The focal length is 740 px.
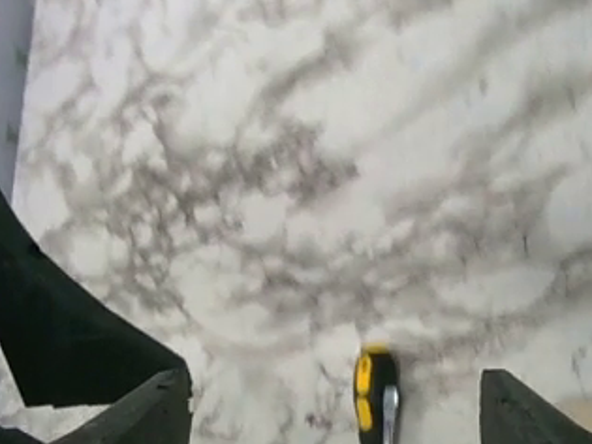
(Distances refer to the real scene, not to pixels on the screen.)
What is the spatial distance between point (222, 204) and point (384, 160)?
170 mm

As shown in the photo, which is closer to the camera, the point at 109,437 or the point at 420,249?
the point at 109,437

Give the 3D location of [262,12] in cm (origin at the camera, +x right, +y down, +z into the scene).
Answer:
(-2.6, -17.0, 62.3)

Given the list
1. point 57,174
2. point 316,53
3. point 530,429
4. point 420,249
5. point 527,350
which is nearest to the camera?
point 530,429

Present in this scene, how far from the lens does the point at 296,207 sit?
54.7 centimetres

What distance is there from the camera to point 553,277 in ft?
1.271

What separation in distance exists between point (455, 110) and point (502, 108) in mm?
34

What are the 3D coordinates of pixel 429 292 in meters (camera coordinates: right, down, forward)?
(0.082, 0.043, 0.445)

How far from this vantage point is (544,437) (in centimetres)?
9.7

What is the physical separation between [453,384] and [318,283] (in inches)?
5.26

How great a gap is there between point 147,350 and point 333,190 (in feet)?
0.873

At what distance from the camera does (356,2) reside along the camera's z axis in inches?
21.42

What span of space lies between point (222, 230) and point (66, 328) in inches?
12.80

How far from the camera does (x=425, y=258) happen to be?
0.452m

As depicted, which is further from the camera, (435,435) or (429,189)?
(429,189)

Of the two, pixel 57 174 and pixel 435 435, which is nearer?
pixel 435 435

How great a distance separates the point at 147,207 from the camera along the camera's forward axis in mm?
692

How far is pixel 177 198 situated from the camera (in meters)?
0.660

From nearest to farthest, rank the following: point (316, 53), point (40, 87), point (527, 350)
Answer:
point (527, 350) < point (316, 53) < point (40, 87)

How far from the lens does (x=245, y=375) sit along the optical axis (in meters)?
0.551

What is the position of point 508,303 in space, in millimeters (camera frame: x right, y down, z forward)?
(120, 46, 404)

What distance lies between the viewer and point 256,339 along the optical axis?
55.0 centimetres

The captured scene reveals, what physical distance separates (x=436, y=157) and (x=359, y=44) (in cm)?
11.8
